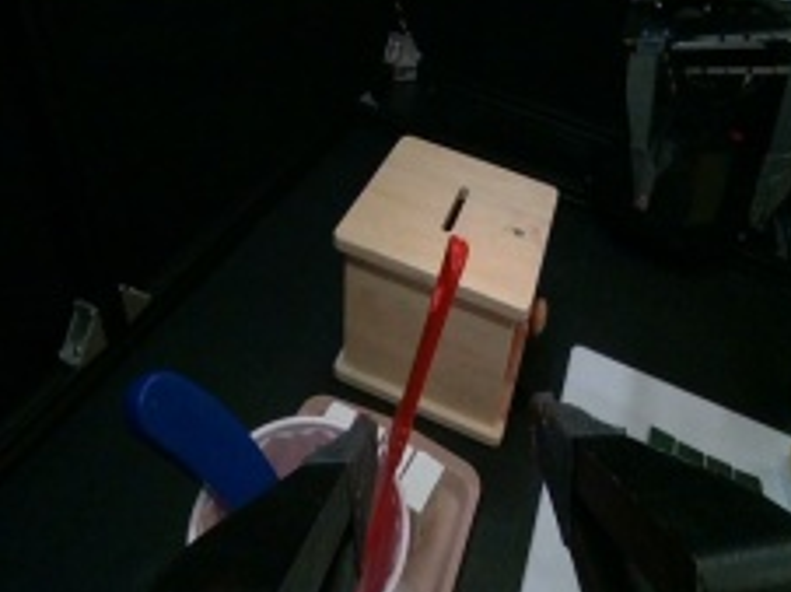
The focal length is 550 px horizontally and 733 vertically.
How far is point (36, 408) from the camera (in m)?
0.382
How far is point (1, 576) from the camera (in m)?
0.326
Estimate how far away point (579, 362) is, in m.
0.497
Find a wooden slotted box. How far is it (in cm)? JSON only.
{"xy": [393, 243], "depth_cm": 40.6}
